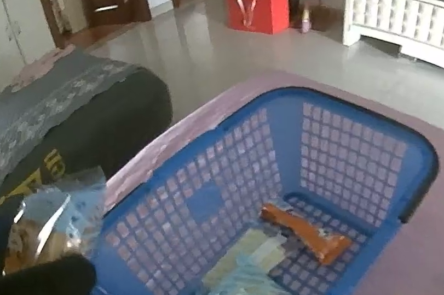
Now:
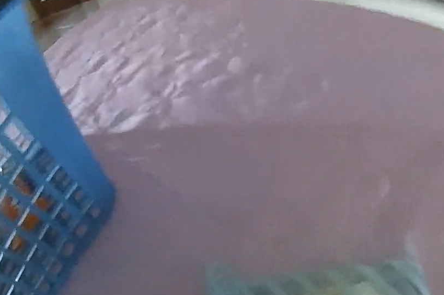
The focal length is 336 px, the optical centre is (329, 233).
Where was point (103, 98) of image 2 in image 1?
hidden
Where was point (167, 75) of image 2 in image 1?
hidden
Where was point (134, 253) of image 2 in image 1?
[406, 273]
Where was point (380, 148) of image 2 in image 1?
out of view
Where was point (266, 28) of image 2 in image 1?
hidden
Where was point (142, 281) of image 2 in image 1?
[414, 285]
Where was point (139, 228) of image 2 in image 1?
[405, 261]
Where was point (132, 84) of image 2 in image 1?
hidden
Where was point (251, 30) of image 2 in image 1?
hidden
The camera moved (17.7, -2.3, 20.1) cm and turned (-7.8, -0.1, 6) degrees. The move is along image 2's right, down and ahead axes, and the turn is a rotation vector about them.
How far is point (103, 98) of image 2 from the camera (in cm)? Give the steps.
Same point in image 1: hidden, so can't triangulate
Estimated depth ≈ 20.5 cm
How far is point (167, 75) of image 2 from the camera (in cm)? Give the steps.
Same point in image 1: hidden, so can't triangulate
Estimated depth ≈ 20.9 cm
